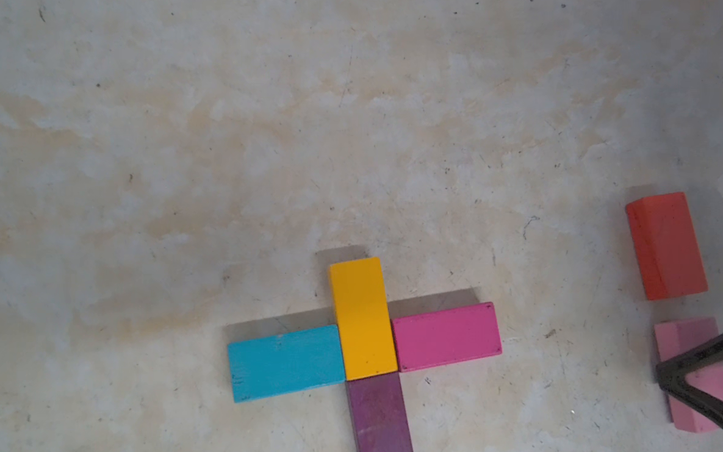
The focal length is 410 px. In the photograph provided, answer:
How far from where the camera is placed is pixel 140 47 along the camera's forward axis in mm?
244

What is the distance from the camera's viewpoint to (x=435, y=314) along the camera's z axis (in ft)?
0.75

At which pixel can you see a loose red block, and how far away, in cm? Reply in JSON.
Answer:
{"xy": [667, 246], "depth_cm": 26.6}

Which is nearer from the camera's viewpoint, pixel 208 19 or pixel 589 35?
pixel 208 19

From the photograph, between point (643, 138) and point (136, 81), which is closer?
point (136, 81)

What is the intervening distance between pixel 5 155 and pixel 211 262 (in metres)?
0.13

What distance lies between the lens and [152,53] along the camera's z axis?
245mm

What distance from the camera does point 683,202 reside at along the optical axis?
275mm

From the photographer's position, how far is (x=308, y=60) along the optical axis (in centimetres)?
26.4

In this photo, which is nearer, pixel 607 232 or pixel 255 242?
pixel 255 242

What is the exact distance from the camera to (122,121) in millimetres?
232

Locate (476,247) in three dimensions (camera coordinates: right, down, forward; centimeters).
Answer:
(6.8, 1.4, 25.8)

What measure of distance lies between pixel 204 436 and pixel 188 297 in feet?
0.23

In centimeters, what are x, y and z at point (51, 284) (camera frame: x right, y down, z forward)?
(-16.8, 3.0, 20.3)

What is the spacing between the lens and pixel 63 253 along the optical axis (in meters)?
0.21

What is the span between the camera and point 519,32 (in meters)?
0.30

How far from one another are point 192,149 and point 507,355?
8.53 inches

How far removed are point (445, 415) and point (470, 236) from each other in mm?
100

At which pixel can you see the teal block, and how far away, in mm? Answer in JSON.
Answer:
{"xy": [284, 362], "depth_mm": 206}
